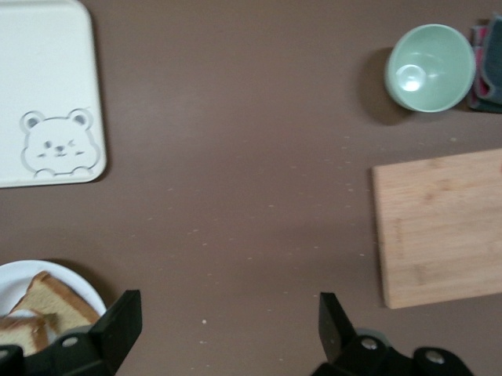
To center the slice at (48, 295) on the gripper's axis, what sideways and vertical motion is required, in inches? The gripper should go 11.5 inches left and 5.2 inches down.
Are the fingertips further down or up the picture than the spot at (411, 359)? The fingertips are further up in the picture.
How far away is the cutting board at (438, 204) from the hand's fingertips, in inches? Around 17.5 inches, I'd say.
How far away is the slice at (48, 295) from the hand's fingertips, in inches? Around 16.7 inches, I'd say.
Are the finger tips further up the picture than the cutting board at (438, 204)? No.
